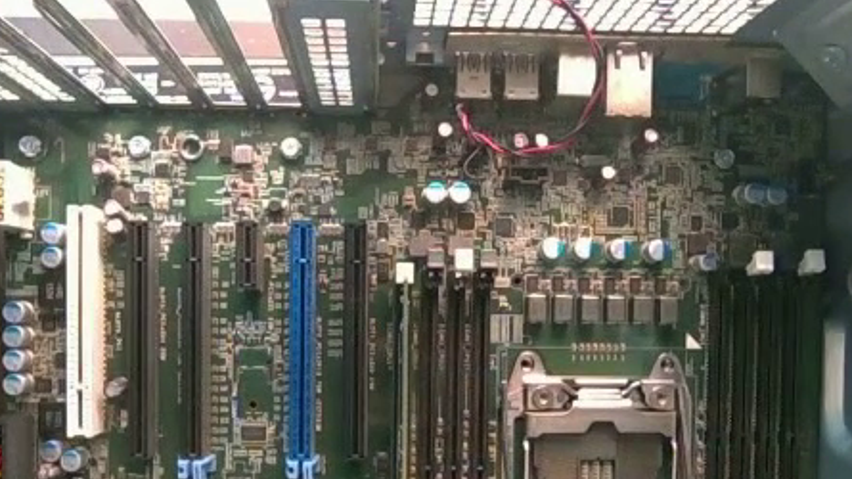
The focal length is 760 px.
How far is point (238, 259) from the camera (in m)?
0.287
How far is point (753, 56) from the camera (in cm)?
27.5
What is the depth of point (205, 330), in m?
0.292
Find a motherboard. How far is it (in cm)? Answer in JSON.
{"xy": [351, 372], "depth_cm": 28.9}
